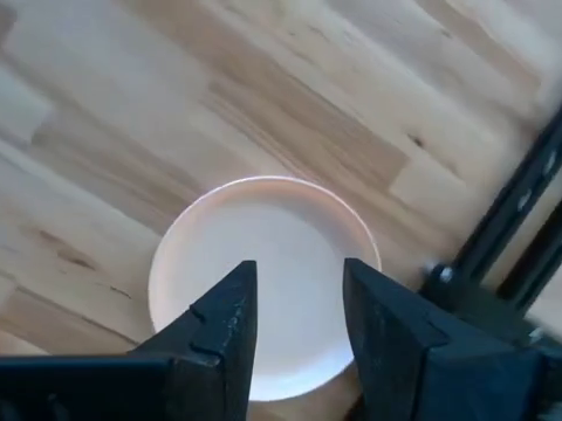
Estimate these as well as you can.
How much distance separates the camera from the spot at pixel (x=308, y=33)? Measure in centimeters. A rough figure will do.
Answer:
30 cm
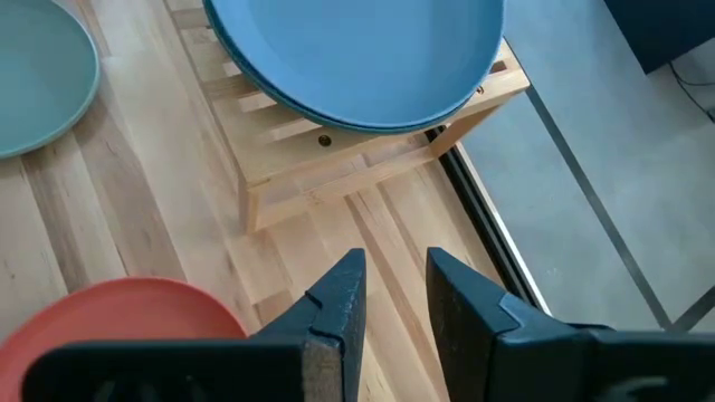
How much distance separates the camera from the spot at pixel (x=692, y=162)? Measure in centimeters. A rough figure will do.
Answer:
208 cm
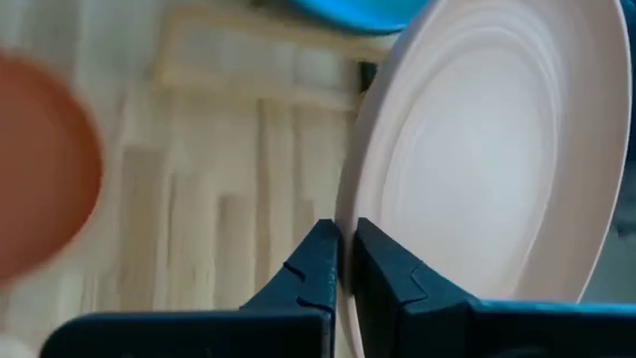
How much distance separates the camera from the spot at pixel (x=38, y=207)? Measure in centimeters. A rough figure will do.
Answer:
30 cm
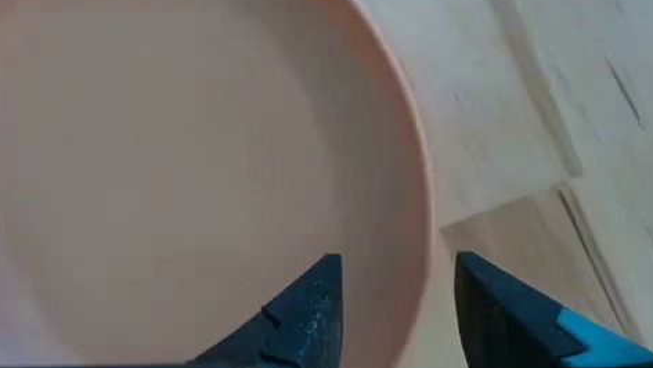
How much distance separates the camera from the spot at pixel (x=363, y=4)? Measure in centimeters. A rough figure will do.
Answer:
13 cm
